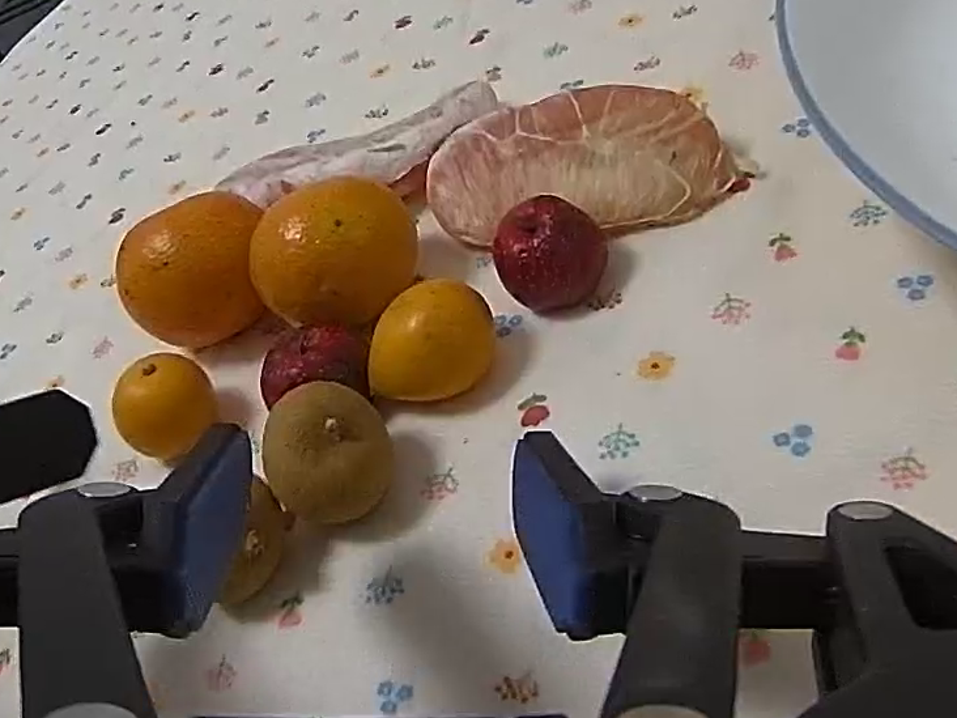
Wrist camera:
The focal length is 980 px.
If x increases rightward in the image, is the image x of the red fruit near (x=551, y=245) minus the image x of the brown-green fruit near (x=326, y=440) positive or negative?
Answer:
positive
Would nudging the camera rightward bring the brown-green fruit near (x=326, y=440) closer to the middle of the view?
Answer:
no
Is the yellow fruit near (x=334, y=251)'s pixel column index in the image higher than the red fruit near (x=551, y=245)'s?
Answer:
no
